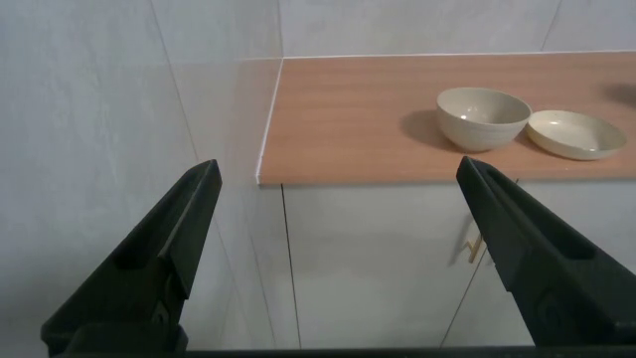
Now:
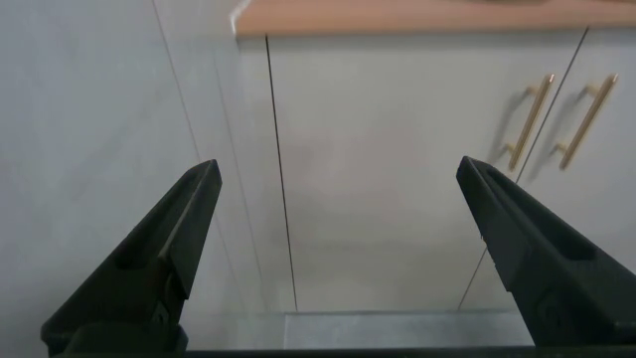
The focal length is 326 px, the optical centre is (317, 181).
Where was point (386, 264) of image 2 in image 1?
[376, 317]
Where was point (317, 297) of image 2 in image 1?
[320, 339]
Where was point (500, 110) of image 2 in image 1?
[459, 223]
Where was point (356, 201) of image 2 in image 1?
[350, 278]
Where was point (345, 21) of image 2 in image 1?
[338, 181]
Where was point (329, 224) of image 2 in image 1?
[329, 292]
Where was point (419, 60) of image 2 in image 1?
[395, 197]
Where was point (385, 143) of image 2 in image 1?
[371, 244]
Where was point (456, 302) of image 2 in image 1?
[437, 342]
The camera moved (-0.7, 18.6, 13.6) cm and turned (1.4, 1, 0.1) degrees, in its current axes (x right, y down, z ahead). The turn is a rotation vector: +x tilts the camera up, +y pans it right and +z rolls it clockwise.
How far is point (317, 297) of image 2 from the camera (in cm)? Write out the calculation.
Same point in image 1: (320, 339)
Lens distortion: small
Corrected for the turn = (320, 339) rotated by (-1.4, -1, -0.1) degrees = (315, 349)
Parallax in y = 349 − 297 = 52 px
Pixels from centre = 349 − 181 = 168 px
Depth = (focal length × move down − pixels from centre × move ahead) / parallax = (326 × 18.6 − 168 × 13.6) / 52 = (6063.6 − 2284.8) / 52 = 3778.8 / 52 = 72.7 cm
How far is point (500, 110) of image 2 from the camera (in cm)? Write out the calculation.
Same point in image 1: (459, 223)
Lens distortion: small
Corrected for the turn = (459, 223) rotated by (-1.4, -1, -0.1) degrees = (453, 231)
Parallax in y = 231 − 110 = 121 px
Pixels from centre = 231 − 181 = 50 px
Depth = (focal length × move down − pixels from centre × move ahead) / parallax = (326 × 18.6 − 50 × 13.6) / 121 = (6063.6 − 680) / 121 = 5383.6 / 121 = 44.5 cm
